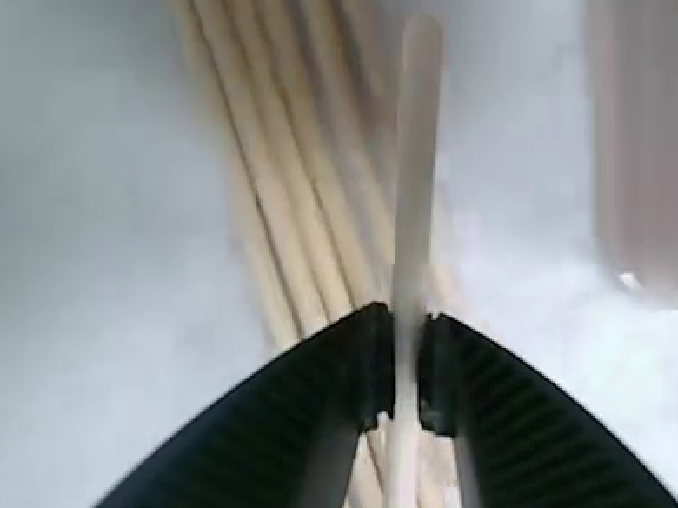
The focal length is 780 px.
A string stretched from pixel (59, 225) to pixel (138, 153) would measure 2.2 centimeters.
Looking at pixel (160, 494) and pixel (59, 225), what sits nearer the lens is pixel (160, 494).
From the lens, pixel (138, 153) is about 16.8 centimeters away.
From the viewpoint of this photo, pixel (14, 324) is 17.5 centimeters away.
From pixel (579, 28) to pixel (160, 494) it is 12.6 centimeters.
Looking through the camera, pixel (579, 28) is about 16.4 centimeters away.
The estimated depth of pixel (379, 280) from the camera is 17.3 centimeters.
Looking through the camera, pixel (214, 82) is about 16.6 centimeters away.
